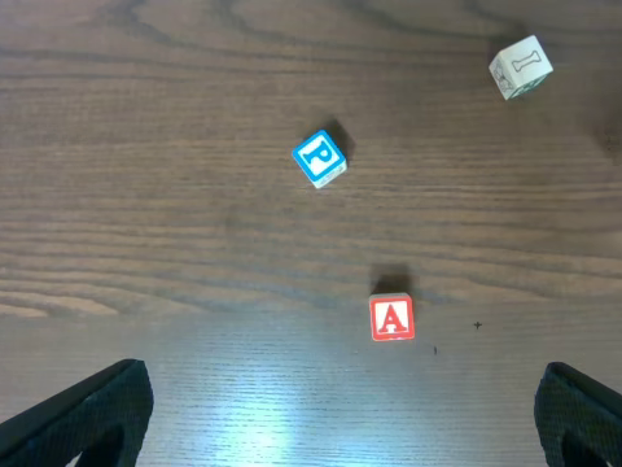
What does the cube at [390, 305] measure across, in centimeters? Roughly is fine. It's about 3 cm across.
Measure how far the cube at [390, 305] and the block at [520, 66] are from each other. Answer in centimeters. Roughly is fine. Around 20 cm, point to point.
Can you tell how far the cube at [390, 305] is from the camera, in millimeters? It's about 299 mm away.
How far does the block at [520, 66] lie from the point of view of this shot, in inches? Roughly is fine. Depth: 12 in.
